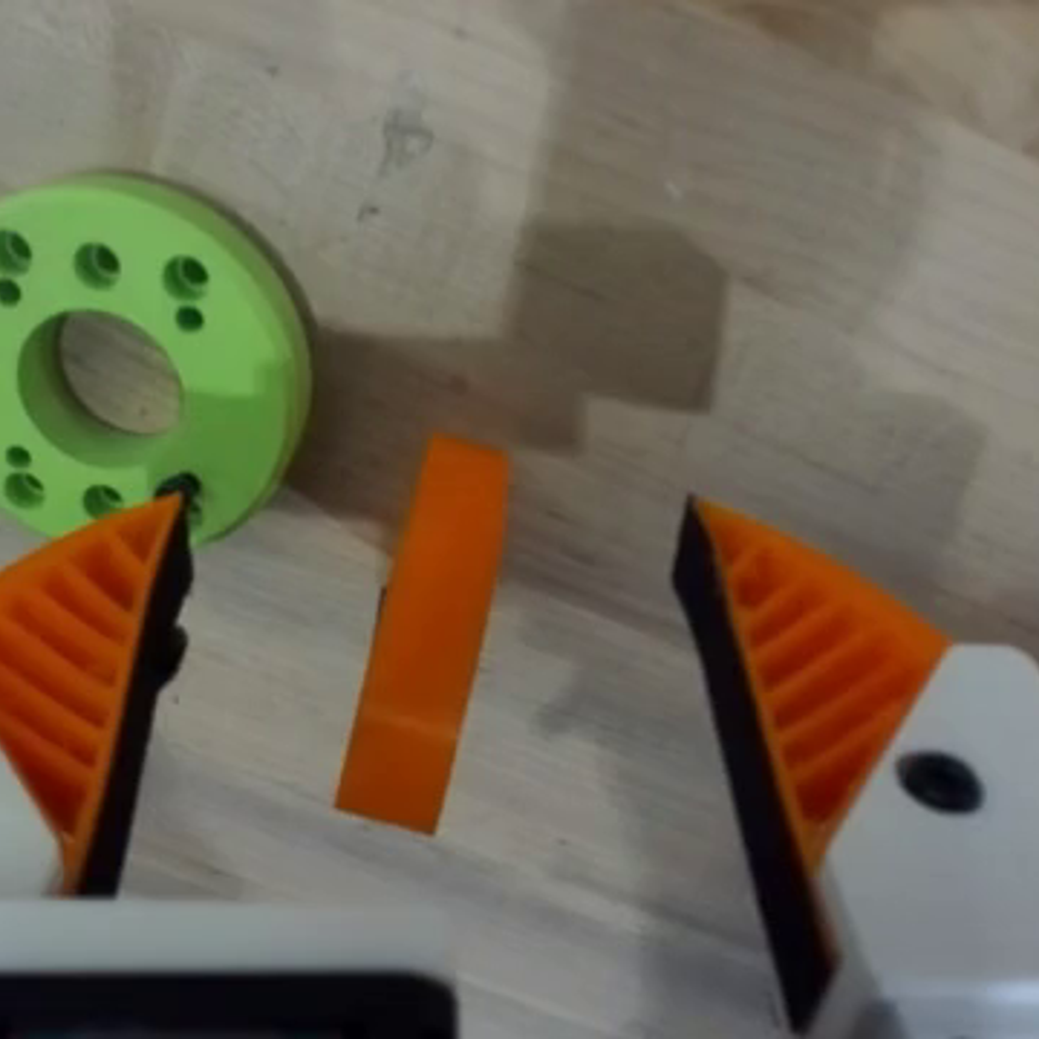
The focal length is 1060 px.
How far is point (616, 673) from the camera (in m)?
0.282
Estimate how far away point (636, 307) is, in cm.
23.6
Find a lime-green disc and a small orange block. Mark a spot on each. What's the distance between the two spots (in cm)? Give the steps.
Lime-green disc: pixel (111, 246), depth ~ 21.9 cm
Small orange block: pixel (445, 572), depth ~ 20.7 cm
Gap in the image plane ~ 9.6 cm
Depth gap = 21.9 - 20.7 = 1.2 cm
Total distance = sqrt(gap in the image plane**2 + depth gap**2) = sqrt(9.6**2 + 1.2**2) = 9.7 cm
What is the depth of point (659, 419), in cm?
24.8
